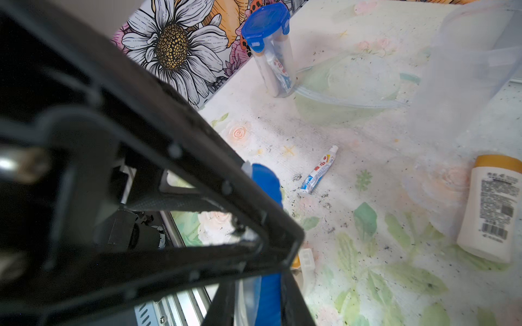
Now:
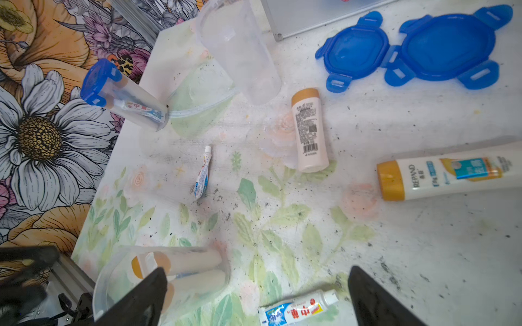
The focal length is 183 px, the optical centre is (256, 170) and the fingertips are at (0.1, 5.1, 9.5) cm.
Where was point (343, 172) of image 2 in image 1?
[517, 279]
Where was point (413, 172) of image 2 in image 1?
out of view
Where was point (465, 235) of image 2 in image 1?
out of view
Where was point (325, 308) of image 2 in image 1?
out of view
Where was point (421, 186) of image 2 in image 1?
out of view
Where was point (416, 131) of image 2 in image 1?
out of view
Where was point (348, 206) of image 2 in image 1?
[507, 320]
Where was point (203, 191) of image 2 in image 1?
[312, 188]
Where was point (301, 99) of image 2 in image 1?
[500, 167]
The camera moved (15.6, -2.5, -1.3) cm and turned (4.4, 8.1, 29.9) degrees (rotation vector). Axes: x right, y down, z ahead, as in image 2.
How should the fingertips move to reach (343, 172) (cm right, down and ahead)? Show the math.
Match in image 1: (517, 279)
Lens distortion: small
With the camera's turn undone = (517, 279) rotated by (-4.4, -8.1, -29.9) degrees = (473, 158)
Shift in x = 473 - 343 = 130 px
Pixels from centre = 473 - 256 = 217 px
Depth = (focal length * move right - pixels from centre * move ahead) / shift = (183 * 15.6 - 217 * (-1.3)) / 130 = (2854.8 - (-282.1)) / 130 = 3136.9 / 130 = 24.1 cm
Right of the camera = (x - centre x) * depth / focal length = (343 - 256) * 24.1 / 183 = 11.5 cm
Down from the camera = (y - centre y) * depth / focal length = (172 - 170) * 24.1 / 183 = 0.3 cm
Offset = (right, down, depth) - fingertips = (11.5, 0.3, 24.1) - (0.1, 5.1, 9.5) = (11.4, -4.8, 14.6) cm
Between the fingers? no
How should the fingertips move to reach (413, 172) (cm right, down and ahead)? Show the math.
Match in image 1: out of view, so can't triangulate
Depth by eye ~ 19.2 cm
Right of the camera ~ 16.6 cm
Down from the camera ~ 0.3 cm
Offset = (right, down, depth) - fingertips = (16.6, 0.3, 19.2) - (0.1, 5.1, 9.5) = (16.5, -4.8, 9.7) cm
Between the fingers? no
